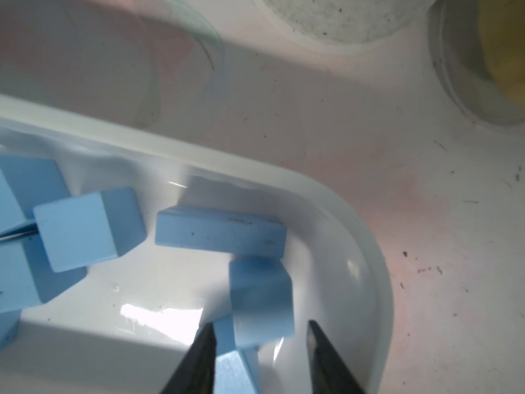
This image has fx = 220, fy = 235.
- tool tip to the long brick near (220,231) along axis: 0.024 metres
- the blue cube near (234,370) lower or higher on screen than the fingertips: lower
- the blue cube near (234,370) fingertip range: 0.031 metres
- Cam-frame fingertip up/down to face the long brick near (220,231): up
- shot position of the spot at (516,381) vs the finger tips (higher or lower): lower
